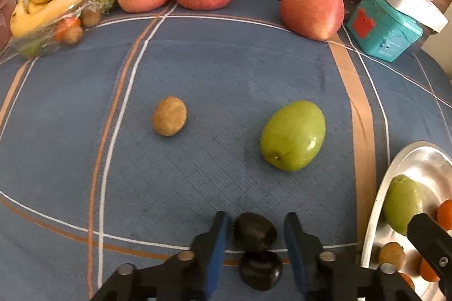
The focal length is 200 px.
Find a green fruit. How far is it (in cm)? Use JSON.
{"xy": [292, 138], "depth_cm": 11.5}
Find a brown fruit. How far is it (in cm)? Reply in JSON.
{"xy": [168, 119], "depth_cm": 11.8}
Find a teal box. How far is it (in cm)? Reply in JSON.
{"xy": [383, 30], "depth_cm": 17.3}
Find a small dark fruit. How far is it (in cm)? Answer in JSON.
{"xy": [255, 233], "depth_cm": 10.6}
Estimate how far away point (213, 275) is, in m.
0.074
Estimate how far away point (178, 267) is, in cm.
6.8
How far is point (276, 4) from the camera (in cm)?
21.0
